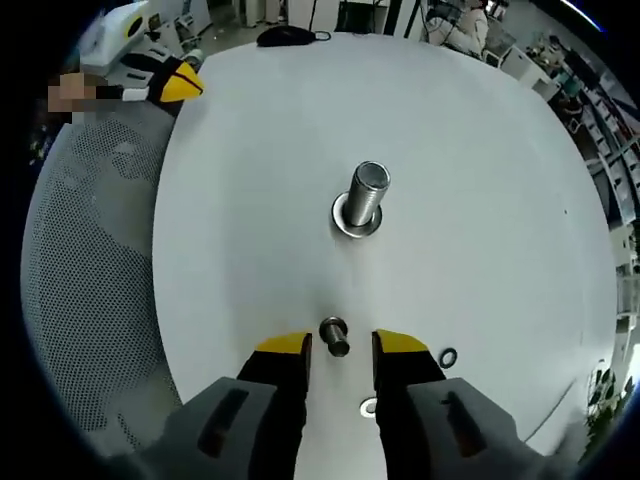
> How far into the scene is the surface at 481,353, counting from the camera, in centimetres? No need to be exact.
about 14 centimetres
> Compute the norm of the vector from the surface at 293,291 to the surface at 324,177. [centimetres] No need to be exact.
about 10 centimetres
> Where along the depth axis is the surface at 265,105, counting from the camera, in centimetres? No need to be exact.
about 20 centimetres
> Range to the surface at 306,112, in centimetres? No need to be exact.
about 20 centimetres
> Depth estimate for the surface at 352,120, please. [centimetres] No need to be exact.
about 20 centimetres
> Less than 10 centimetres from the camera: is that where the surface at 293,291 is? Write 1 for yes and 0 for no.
0
